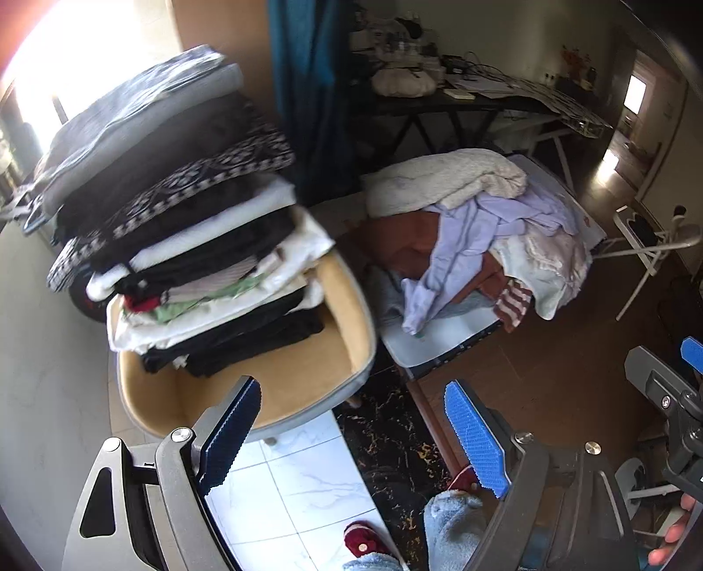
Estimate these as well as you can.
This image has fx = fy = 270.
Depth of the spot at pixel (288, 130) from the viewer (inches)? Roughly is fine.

20 inches

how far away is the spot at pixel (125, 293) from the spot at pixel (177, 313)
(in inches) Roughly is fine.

4 inches

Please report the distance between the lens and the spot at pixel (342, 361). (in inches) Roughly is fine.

21 inches

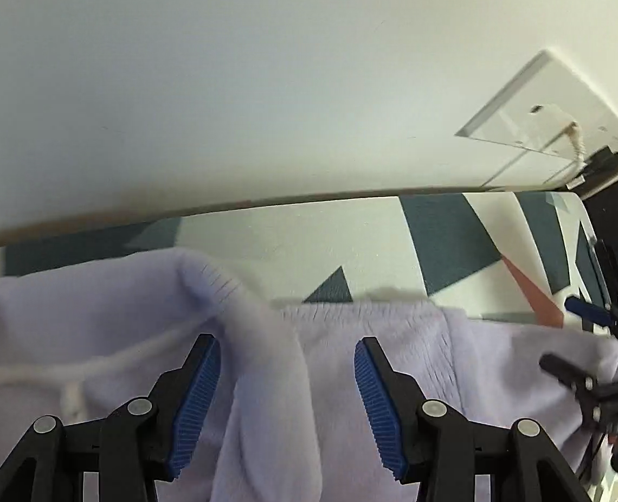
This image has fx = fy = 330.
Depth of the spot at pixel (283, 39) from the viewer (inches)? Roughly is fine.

4 inches

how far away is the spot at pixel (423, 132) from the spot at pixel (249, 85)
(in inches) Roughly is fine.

5 inches

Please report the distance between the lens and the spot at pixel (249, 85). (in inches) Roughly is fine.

5 inches

